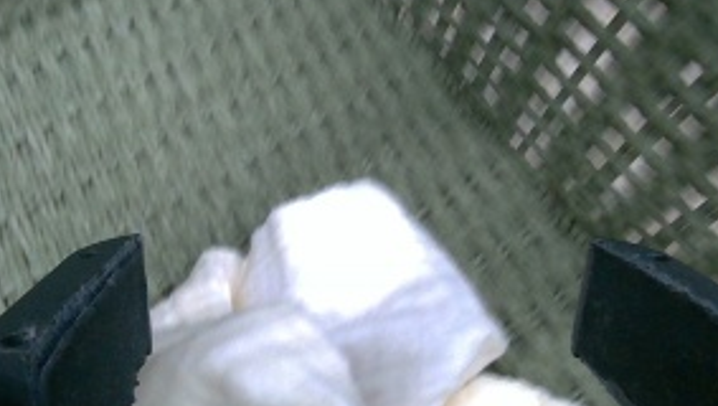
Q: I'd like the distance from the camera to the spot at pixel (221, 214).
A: 19.3 centimeters
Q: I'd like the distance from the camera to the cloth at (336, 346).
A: 14.4 centimeters
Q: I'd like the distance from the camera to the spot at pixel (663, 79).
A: 14.0 centimeters
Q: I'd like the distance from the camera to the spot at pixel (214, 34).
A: 22.3 centimeters
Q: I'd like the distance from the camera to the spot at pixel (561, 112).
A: 17.5 centimeters
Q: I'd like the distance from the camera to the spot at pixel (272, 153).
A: 20.4 centimeters
